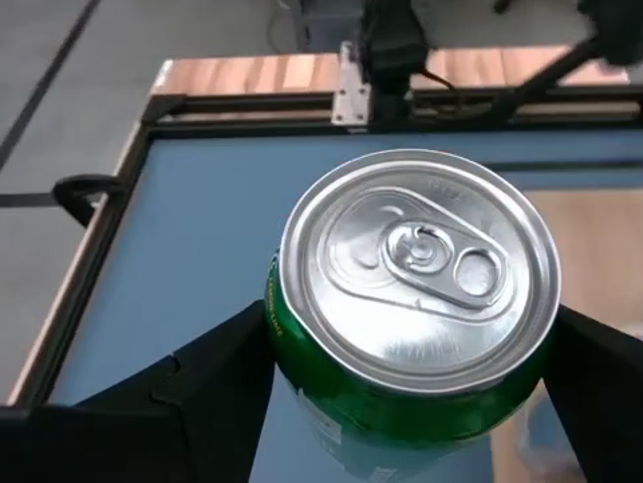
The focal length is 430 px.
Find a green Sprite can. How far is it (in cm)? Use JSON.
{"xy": [411, 297], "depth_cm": 8.4}
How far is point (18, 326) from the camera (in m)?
1.434
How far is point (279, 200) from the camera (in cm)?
57.7
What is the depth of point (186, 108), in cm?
65.8
